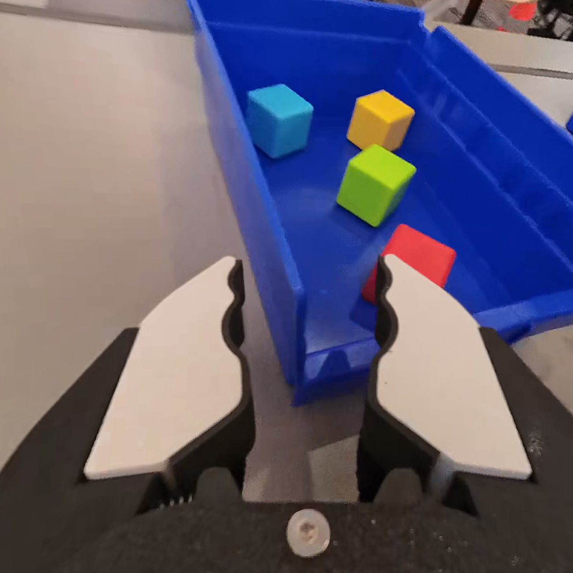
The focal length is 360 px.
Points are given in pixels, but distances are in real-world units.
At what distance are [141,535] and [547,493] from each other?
0.202ft

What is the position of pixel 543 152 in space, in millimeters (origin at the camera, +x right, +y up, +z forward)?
(173, 90, 225)

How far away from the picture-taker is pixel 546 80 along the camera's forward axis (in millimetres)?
542

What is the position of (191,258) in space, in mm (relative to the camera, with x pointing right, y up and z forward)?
(-62, 19, 247)

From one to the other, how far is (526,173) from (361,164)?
11.6cm

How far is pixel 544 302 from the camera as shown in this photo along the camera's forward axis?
191 mm

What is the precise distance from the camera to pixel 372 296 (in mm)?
235

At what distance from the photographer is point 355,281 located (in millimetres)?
251

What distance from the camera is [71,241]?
0.794ft

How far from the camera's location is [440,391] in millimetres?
72

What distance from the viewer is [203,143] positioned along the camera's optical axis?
0.322 m

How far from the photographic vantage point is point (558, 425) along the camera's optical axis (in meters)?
0.064

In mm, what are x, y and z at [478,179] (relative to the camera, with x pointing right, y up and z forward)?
(154, 86, 273)

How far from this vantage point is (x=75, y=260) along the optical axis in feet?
0.769
